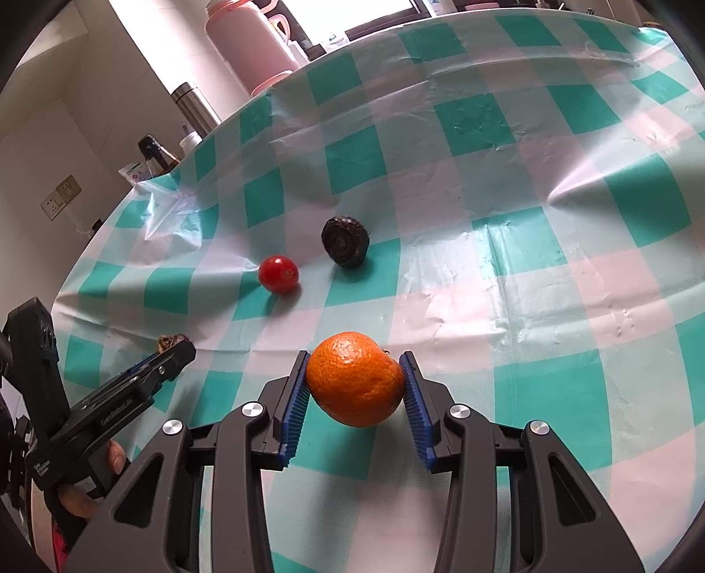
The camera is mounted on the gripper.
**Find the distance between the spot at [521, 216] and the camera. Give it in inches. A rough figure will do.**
6in.

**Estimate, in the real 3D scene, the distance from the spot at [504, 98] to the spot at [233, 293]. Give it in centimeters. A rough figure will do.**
32cm.

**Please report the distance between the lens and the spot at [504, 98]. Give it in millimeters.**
160mm.

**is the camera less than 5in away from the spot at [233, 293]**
Nope.

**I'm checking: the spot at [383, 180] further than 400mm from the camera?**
Nope.

